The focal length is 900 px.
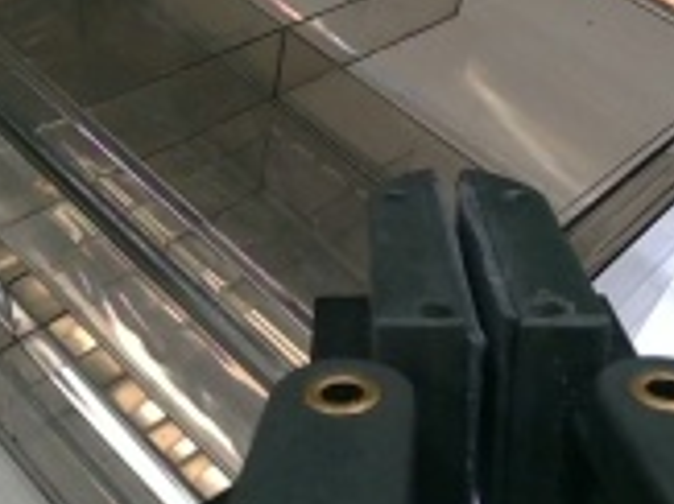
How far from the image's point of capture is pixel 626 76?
7.64 inches

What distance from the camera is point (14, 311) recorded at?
16.7 centimetres

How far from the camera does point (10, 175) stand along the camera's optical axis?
0.448 ft

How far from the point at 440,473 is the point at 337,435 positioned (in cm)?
1.6

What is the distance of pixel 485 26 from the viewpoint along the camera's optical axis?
21.6 cm

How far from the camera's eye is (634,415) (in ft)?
0.214

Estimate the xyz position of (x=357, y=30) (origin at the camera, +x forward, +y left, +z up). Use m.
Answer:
(0.201, -0.005, 0.050)

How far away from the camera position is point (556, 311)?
0.253 ft

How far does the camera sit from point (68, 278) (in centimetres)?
14.3

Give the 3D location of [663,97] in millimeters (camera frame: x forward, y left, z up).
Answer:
(189, -70, 33)

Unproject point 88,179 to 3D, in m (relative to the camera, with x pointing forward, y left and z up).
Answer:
(0.122, 0.033, 0.010)

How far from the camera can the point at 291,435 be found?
2.57 inches

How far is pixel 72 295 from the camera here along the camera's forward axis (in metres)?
0.145
